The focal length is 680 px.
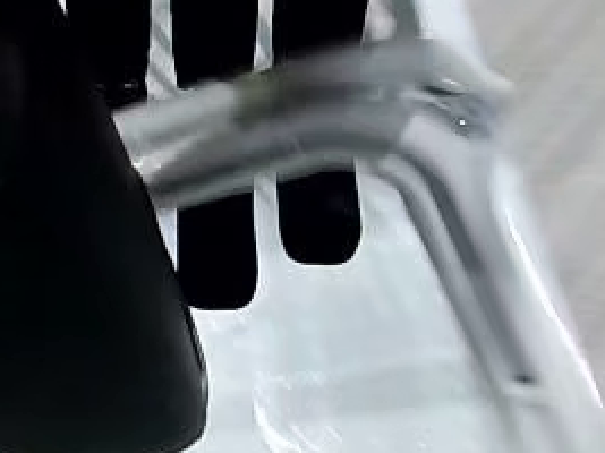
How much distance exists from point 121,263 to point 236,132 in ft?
0.16

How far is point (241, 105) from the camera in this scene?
0.11 metres

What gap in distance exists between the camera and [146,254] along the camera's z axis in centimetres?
7.4

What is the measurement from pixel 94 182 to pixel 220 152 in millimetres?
49

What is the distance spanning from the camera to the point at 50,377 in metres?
0.07

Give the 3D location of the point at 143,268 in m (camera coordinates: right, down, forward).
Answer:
(-0.018, 0.005, 0.074)

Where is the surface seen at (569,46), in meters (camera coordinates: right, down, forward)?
(0.283, -0.199, 0.811)

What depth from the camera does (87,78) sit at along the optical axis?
6.4 centimetres

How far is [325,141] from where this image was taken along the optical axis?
0.404ft

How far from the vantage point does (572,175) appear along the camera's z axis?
732 millimetres

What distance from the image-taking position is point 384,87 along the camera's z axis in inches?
4.75

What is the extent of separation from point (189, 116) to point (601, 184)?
2.233ft

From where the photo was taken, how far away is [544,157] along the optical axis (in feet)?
2.45

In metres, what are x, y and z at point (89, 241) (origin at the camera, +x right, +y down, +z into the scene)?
(-0.021, 0.002, 0.066)

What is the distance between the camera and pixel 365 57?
117 millimetres
